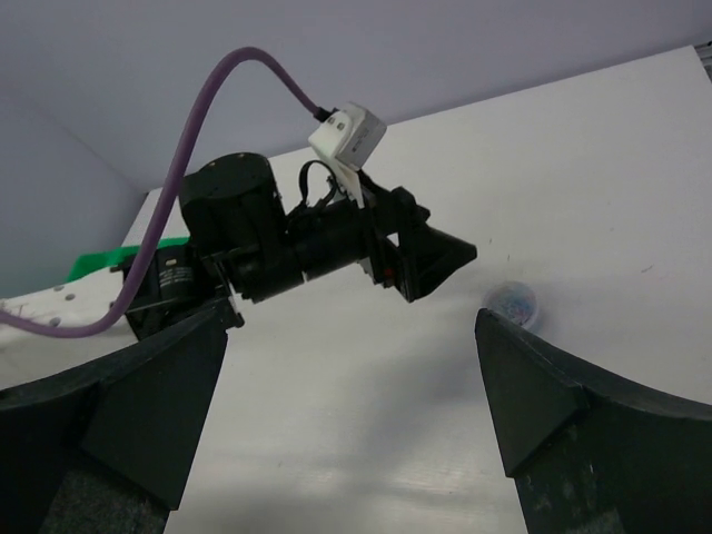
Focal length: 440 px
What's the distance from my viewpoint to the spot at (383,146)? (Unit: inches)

30.6

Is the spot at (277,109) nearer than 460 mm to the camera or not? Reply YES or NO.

NO

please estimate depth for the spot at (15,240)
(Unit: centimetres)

82.6

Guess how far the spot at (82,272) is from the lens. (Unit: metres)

0.851

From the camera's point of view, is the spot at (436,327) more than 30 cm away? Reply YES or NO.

YES

